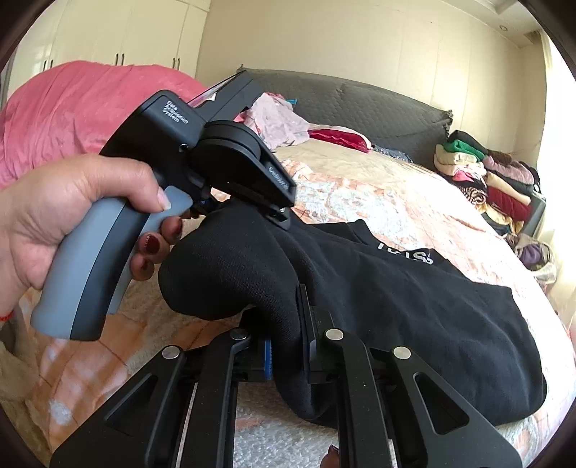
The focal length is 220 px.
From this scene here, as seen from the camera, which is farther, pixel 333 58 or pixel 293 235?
pixel 333 58

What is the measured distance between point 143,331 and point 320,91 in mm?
2160

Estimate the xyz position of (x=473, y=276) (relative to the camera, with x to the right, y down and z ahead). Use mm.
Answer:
(318, 68, 271)

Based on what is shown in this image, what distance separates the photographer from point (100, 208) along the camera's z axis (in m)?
0.078

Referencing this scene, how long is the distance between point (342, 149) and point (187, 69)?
7.324ft

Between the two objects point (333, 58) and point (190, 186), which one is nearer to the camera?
point (190, 186)

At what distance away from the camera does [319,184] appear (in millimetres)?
493

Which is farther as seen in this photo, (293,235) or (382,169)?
(382,169)

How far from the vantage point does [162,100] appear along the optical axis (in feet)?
0.246

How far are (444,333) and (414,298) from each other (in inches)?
1.85

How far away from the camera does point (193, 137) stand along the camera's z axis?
90 mm

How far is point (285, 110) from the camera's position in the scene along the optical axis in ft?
4.446

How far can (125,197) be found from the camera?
0.091 m

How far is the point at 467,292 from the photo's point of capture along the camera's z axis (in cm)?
20.3

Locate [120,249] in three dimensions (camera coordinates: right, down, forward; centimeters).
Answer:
(-8.2, 0.6, 8.7)

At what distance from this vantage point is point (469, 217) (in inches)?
22.79

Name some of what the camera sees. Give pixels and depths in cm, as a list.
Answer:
- grey headboard (360, 104): 165.2 cm

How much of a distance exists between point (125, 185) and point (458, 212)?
2.798 ft
